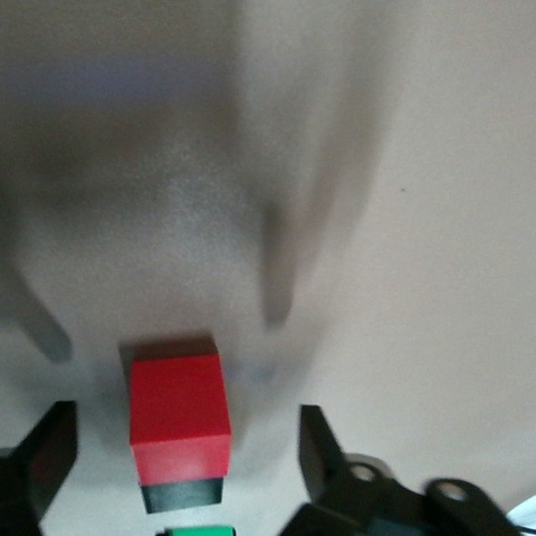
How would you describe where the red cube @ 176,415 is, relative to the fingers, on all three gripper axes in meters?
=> 0.002 meters left, 0.017 meters up and 0.021 meters back to get there.
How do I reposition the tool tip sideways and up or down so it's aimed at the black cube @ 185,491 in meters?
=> Move 0.001 meters left and 0.019 meters down to align with the black cube @ 185,491.
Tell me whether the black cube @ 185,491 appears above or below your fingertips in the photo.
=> The black cube @ 185,491 appears below the fingertips in the photo.
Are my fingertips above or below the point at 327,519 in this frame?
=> The fingertips appear above the point at 327,519 in the frame.
